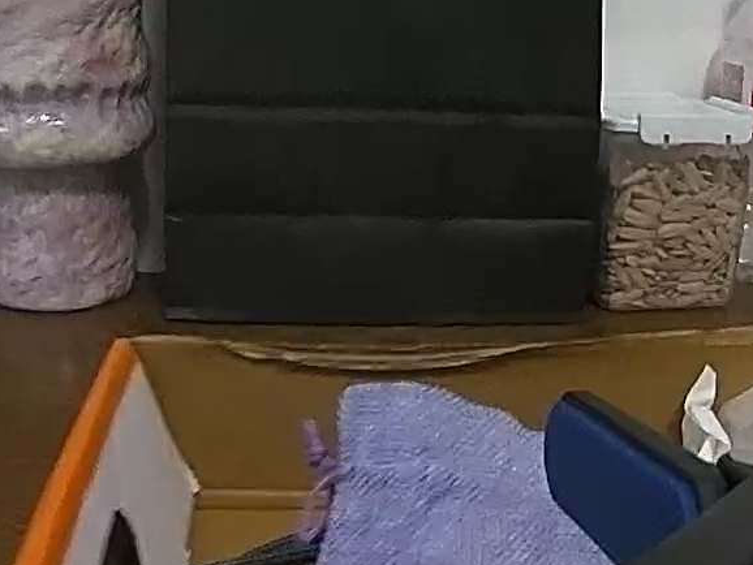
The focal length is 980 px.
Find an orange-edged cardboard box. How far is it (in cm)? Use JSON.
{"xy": [64, 462], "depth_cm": 25.5}
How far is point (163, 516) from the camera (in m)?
0.317
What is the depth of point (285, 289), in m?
0.573
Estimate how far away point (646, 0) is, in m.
0.642
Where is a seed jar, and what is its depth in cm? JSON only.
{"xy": [676, 215], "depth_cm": 55.8}
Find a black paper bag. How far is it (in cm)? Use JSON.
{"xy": [383, 46], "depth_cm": 55.1}
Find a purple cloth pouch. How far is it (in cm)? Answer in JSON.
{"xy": [429, 527], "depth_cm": 22.0}
